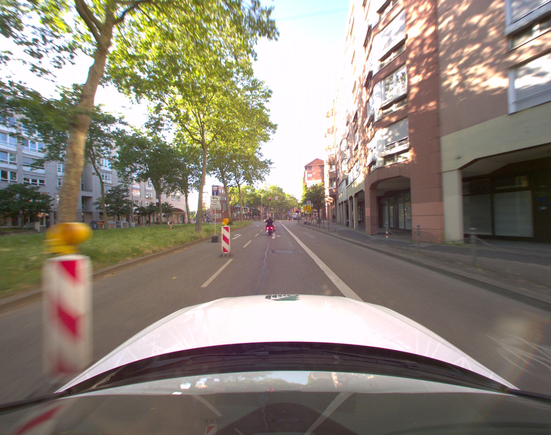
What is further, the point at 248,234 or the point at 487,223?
the point at 248,234

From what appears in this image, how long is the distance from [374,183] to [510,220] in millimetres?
6177

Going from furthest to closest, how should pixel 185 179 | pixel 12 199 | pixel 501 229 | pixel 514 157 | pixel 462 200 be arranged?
1. pixel 185 179
2. pixel 12 199
3. pixel 462 200
4. pixel 501 229
5. pixel 514 157

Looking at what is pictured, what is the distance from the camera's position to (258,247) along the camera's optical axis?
10739 millimetres

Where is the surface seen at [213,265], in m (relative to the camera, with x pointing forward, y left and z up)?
(6.64, 2.11, -1.58)

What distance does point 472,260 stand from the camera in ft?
17.5

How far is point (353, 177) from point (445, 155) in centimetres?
1228

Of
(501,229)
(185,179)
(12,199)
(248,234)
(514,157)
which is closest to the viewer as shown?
(514,157)

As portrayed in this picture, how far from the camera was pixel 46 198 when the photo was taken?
28475 millimetres

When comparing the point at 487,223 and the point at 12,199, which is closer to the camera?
the point at 487,223

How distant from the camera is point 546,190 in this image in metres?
8.10

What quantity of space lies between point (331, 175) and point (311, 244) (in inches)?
1064

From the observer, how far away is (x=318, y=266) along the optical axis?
21.1 ft

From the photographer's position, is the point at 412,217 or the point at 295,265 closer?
the point at 295,265

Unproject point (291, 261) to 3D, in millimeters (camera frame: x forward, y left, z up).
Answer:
(7212, -427, -1554)

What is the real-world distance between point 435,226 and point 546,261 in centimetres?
373

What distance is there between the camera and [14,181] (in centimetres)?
3082

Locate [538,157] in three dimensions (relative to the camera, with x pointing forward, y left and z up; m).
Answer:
(8.05, -10.14, 2.27)

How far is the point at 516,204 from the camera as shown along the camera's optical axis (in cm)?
890

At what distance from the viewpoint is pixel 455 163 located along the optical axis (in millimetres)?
8557

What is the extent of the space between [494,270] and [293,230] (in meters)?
19.8

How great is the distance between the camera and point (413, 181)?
10088 millimetres

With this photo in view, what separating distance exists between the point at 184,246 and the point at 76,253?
14.4 feet
